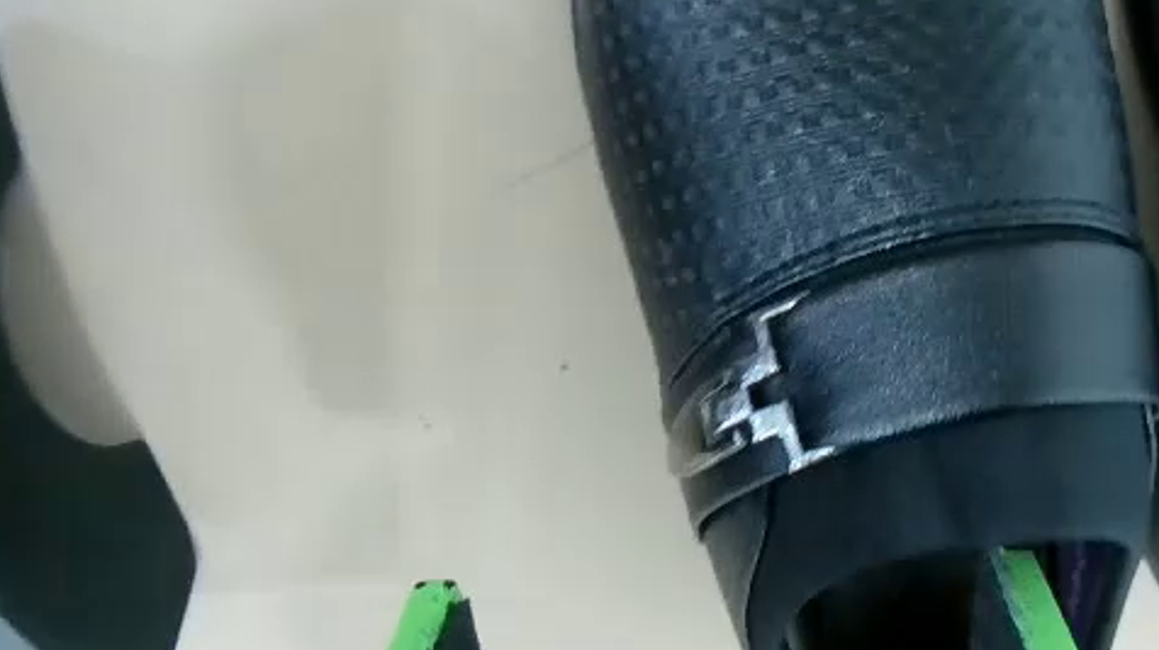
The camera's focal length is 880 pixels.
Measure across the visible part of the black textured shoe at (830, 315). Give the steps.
True span ~ 7.6 cm
Edge pixels: (655, 349), (1143, 257)
Span in pixels = sqrt((1143 - 655)**2 + (349 - 257)**2) = 497 px
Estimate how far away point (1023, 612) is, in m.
0.112
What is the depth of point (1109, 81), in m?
0.122
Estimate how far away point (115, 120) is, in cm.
16.2
